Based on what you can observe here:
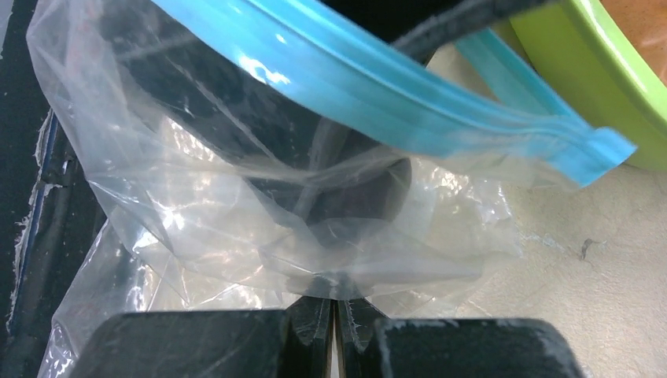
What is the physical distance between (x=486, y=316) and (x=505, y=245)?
40 millimetres

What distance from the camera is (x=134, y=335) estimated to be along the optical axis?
1.27 inches

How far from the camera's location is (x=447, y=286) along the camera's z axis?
0.638 ft

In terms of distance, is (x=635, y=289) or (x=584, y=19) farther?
(x=635, y=289)

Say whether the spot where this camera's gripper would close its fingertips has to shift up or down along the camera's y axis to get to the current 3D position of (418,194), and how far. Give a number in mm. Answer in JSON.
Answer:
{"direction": "up", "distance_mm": 35}

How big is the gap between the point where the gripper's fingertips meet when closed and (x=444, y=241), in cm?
8.3

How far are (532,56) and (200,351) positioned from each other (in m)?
0.21

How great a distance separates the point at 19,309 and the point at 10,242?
0.137 feet

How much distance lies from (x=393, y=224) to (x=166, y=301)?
145 millimetres

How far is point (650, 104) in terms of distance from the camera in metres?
0.12

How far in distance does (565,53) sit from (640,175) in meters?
0.09

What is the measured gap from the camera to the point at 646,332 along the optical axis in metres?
0.17

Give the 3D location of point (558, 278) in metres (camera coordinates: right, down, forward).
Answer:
(0.118, 0.046, 0.183)

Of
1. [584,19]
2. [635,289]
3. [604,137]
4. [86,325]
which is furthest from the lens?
[86,325]

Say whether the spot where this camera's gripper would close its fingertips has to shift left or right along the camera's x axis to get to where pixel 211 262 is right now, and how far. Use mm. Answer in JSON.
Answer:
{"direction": "left", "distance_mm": 76}

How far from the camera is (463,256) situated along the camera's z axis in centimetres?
19.7

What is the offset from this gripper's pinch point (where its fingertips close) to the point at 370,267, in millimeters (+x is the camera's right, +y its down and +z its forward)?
(20, 7, 51)

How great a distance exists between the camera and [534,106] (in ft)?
0.35

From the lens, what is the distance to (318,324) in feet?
0.28

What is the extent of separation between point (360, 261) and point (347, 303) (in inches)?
3.83

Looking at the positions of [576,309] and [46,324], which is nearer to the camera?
[576,309]

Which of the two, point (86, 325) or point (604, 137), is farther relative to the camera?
point (86, 325)

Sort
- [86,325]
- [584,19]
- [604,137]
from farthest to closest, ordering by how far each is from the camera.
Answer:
[86,325]
[584,19]
[604,137]

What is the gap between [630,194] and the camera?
0.610 feet

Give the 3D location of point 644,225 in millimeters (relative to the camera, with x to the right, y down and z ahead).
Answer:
(165, 18, 183)

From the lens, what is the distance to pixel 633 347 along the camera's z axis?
0.17m

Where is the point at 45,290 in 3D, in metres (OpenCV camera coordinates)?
(-0.182, 0.060, 0.208)
